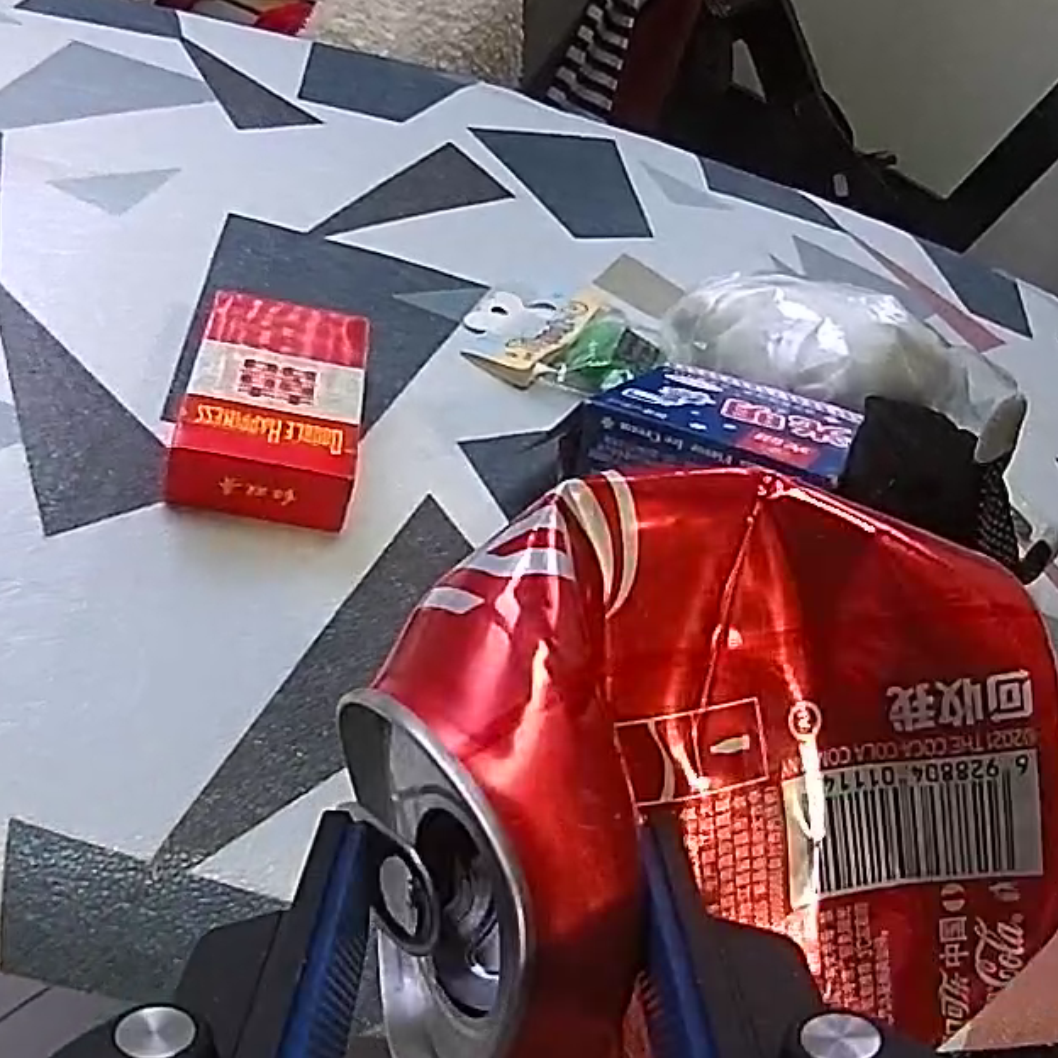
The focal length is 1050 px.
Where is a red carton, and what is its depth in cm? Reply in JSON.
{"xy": [277, 380], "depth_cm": 32.3}
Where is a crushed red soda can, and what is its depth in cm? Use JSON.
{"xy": [841, 702], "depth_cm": 13.3}
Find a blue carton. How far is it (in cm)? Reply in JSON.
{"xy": [701, 419], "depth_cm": 31.8}
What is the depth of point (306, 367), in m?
0.33
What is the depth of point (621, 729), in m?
0.13
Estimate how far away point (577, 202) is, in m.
0.55
